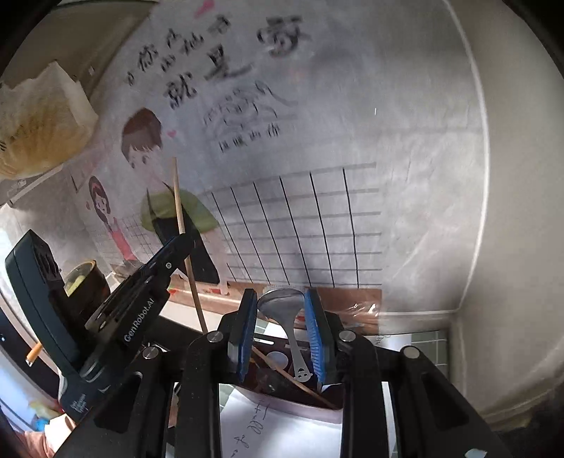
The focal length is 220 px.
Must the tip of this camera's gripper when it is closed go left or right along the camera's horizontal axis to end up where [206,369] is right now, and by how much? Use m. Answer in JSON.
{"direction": "left", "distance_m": 0.026}

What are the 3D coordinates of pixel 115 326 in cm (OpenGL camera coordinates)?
(-8.9, -4.6, -8.4)

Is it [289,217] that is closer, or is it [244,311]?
[244,311]

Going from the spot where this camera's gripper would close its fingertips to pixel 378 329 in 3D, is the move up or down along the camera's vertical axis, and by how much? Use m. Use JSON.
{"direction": "down", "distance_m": 0.129}

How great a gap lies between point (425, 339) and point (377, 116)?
0.352m

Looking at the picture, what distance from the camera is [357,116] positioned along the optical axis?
0.195 m

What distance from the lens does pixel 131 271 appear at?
72.1cm

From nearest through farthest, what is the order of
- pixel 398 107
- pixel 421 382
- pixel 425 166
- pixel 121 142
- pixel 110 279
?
pixel 421 382 < pixel 398 107 < pixel 425 166 < pixel 121 142 < pixel 110 279

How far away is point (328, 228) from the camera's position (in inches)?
11.36

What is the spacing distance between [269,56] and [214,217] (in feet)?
0.876

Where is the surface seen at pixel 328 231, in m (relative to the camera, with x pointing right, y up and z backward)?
(0.065, 0.010, -0.291)

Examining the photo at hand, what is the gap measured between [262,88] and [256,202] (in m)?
0.159

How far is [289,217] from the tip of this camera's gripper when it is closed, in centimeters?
18.6

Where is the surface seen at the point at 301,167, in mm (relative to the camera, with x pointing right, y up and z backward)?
(25, 88, -254)

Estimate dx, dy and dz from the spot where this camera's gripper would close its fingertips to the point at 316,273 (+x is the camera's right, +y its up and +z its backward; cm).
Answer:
(5.5, -1.8, -21.3)

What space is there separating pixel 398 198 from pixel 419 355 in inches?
8.22

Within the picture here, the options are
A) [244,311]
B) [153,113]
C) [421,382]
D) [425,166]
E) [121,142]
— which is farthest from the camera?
[121,142]

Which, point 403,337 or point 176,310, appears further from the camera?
point 176,310

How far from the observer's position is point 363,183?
235 mm

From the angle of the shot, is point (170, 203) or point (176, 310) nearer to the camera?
point (170, 203)

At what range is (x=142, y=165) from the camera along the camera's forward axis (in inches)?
14.11

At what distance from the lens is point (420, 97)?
0.154 metres

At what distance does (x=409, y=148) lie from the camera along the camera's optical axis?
0.626ft

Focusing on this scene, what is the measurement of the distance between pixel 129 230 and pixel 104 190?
0.512ft

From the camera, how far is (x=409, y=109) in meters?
0.167

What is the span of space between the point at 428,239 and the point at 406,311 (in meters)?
0.147

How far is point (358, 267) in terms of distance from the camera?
1.000 ft
